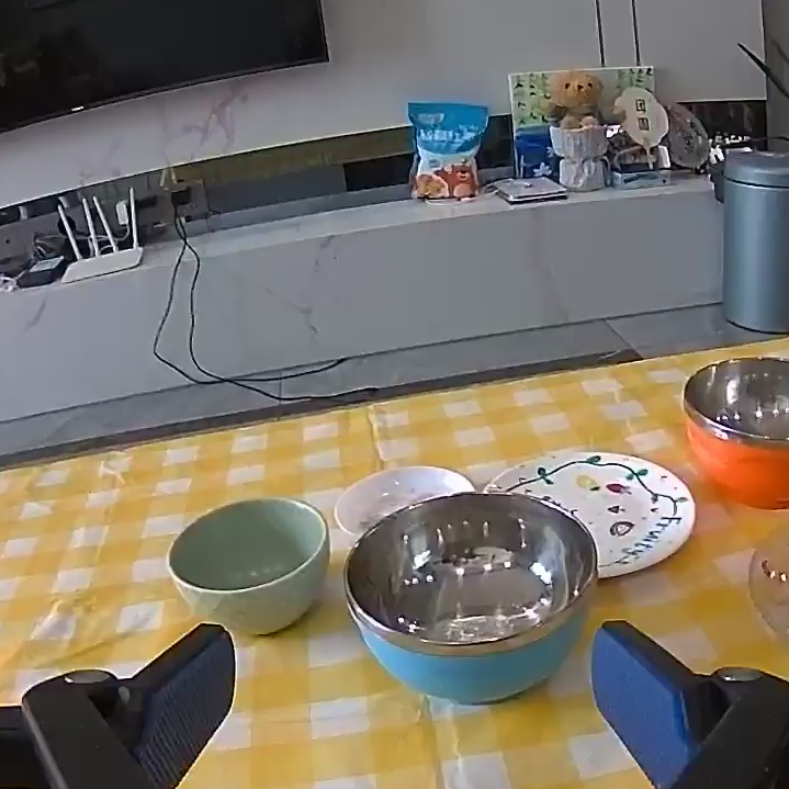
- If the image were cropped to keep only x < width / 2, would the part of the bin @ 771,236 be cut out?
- yes
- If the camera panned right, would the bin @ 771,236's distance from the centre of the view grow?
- no
